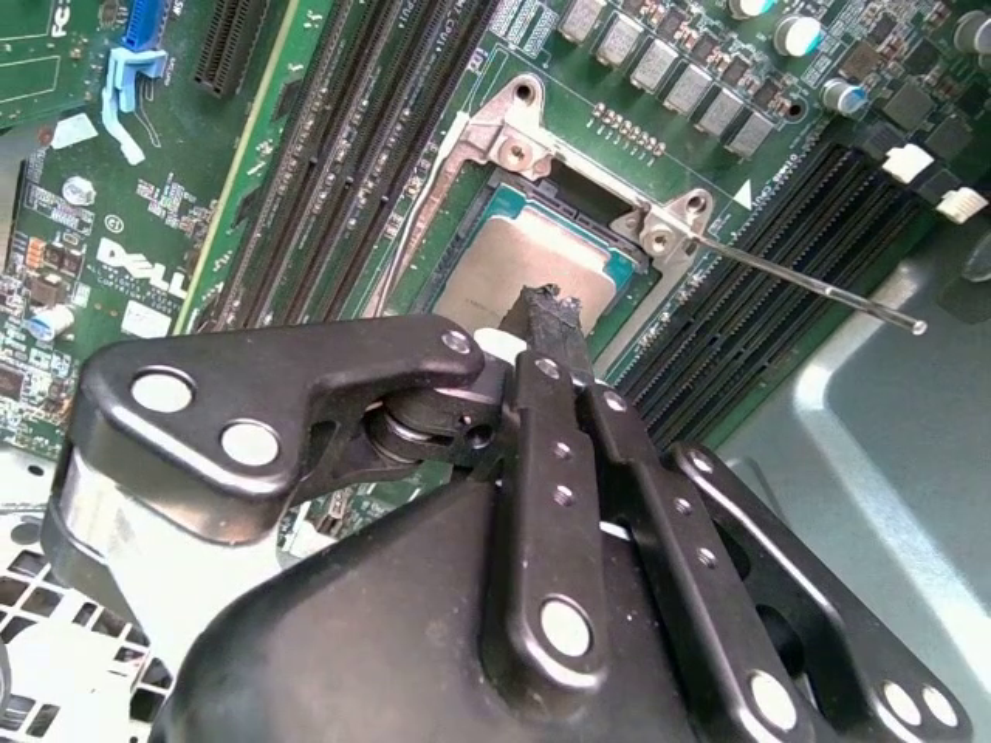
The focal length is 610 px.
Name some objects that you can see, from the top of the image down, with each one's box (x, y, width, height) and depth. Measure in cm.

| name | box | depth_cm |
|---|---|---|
| green computer motherboard | [0, 0, 991, 458] | 16.4 |
| black expansion slot | [194, 0, 75, 98] | 13.7 |
| black expansion slot | [313, 0, 187, 320] | 15.1 |
| black expansion slot | [212, 0, 178, 330] | 15.2 |
| cylindrical capacitor | [774, 15, 50, 42] | 14.0 |
| cylindrical capacitor | [821, 77, 48, 39] | 14.7 |
| black expansion slot | [619, 142, 305, 308] | 16.9 |
| white plastic connector | [881, 144, 53, 40] | 14.5 |
| white plastic connector | [937, 187, 51, 37] | 14.9 |
| cylindrical capacitor | [25, 305, 49, 37] | 18.1 |

